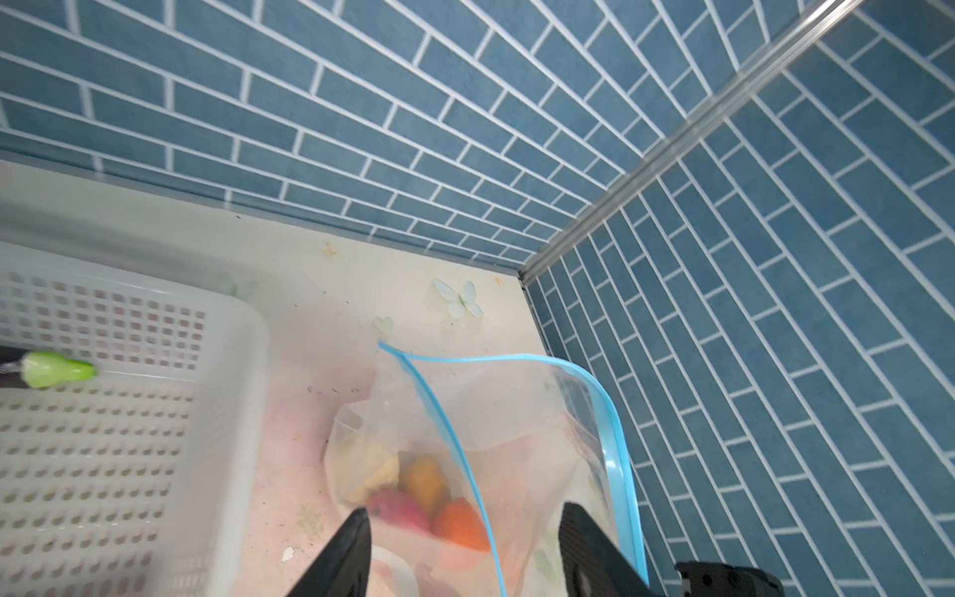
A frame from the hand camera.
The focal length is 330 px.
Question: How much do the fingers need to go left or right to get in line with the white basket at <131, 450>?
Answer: left: 11.5 in

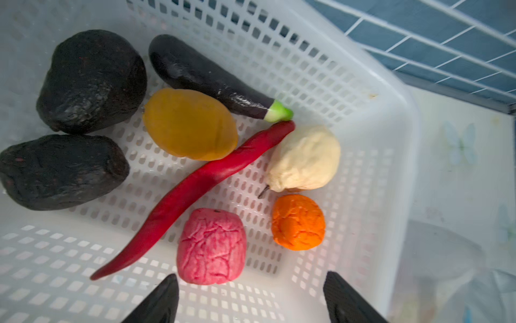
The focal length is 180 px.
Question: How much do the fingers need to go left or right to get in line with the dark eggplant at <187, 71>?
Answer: left: 2.3 in

